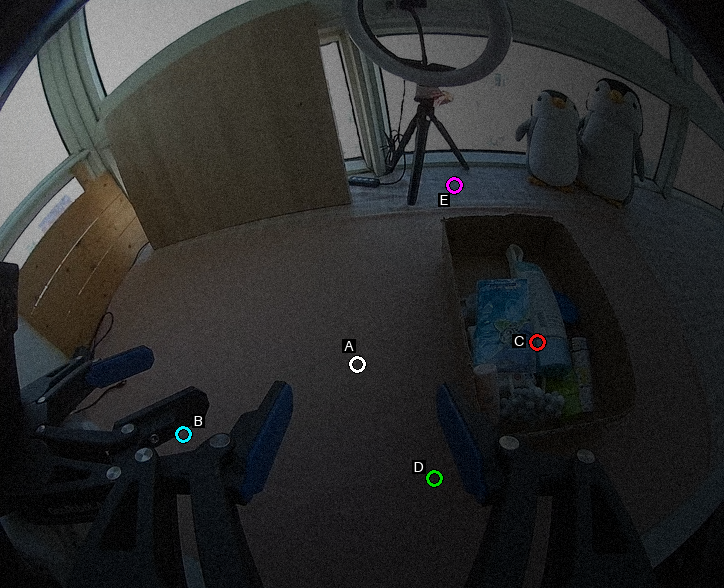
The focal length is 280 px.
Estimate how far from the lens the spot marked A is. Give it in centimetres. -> about 29.6 cm
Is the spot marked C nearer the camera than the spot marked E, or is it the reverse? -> the spot marked C
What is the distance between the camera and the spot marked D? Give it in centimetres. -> about 21.2 cm
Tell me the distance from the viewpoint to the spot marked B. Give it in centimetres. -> about 27.2 cm
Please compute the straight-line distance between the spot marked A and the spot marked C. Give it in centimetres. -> about 18.5 cm
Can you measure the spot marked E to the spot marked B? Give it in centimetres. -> about 60.2 cm
